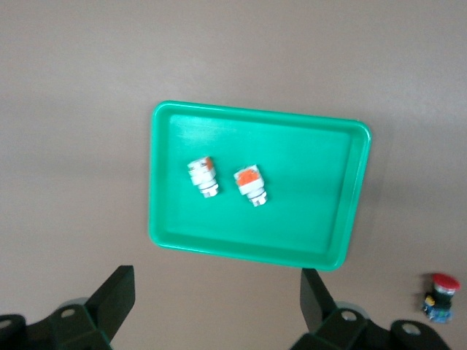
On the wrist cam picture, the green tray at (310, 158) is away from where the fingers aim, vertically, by 7 cm up.
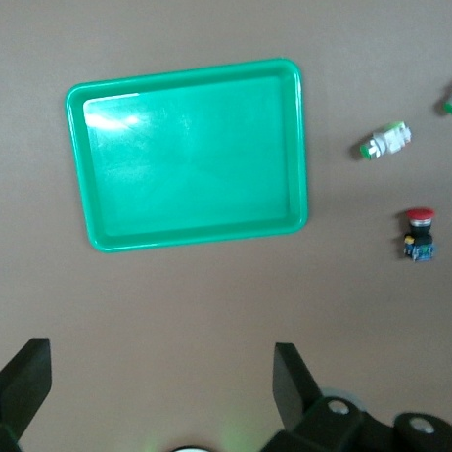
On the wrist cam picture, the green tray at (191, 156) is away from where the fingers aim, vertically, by 12 cm up.
